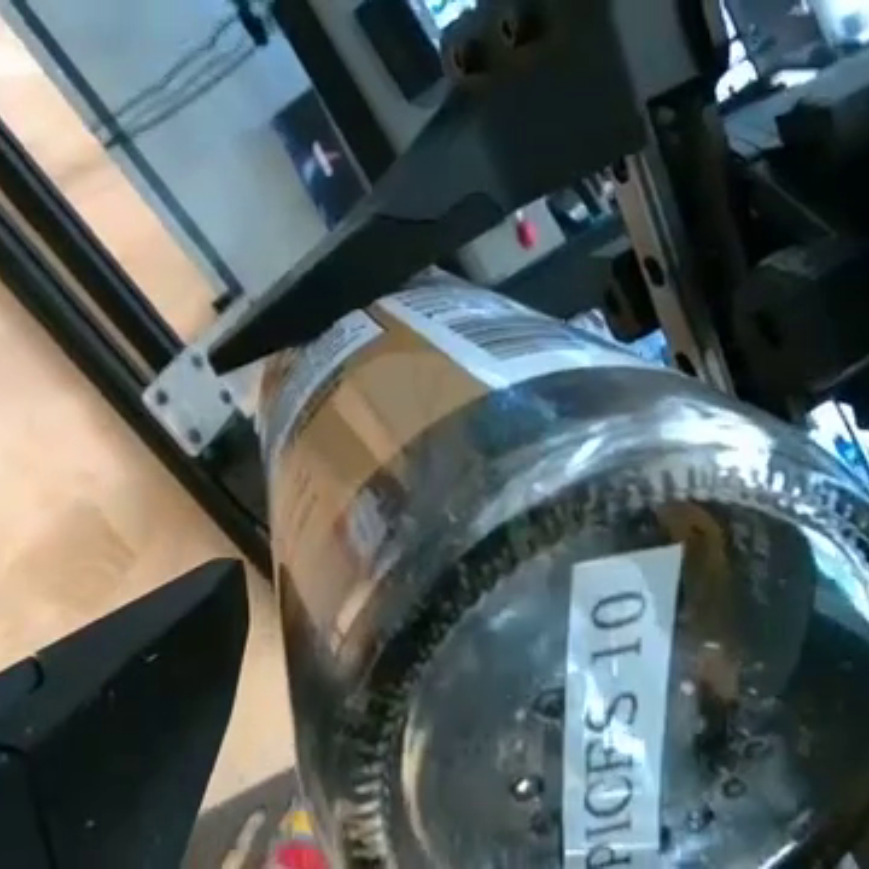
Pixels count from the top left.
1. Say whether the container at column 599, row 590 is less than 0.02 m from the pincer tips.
No
